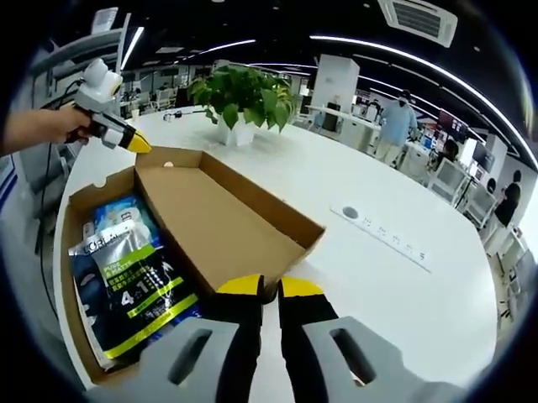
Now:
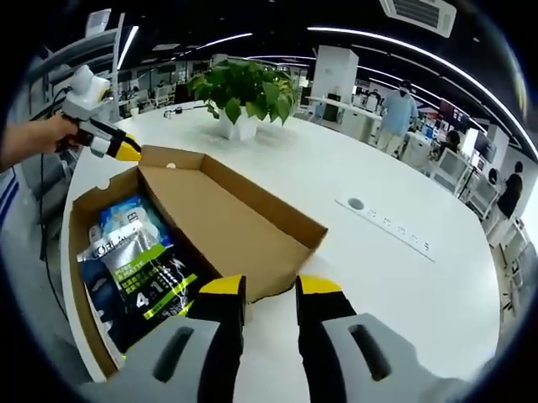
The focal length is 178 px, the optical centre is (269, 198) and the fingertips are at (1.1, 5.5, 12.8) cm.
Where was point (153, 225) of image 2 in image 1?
[145, 226]
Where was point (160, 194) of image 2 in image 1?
[153, 195]
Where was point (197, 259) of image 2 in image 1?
[183, 263]
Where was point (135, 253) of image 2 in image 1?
[125, 252]
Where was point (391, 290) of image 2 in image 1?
[384, 299]
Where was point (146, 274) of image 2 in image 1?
[133, 273]
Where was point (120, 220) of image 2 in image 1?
[114, 218]
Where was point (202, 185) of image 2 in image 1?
[198, 184]
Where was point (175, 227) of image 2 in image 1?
[165, 229]
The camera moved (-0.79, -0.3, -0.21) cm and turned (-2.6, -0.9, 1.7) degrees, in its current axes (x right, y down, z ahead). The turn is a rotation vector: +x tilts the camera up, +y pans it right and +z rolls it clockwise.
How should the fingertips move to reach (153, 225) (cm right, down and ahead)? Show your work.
Same point in image 1: (145, 226)
Lens distortion: too large to triangulate
Depth: about 21.3 cm
Right of the camera: about -16.7 cm
Down from the camera: about 3.9 cm
From the fingertips = (right, down, depth) - fingertips = (-16.7, 3.9, 21.3) - (1.1, 5.5, 12.8) = (-17.8, -1.6, 8.5) cm
Is that point where the fingertips would close? no
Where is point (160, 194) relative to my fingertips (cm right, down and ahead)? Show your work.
Same point in image 1: (153, 195)
Lens distortion: too large to triangulate
Depth: about 20.9 cm
Right of the camera: about -15.0 cm
Down from the camera: about -0.5 cm
From the fingertips = (right, down, depth) - fingertips = (-15.0, -0.5, 20.9) - (1.1, 5.5, 12.8) = (-16.1, -6.0, 8.1) cm
Is that point where the fingertips would close? no
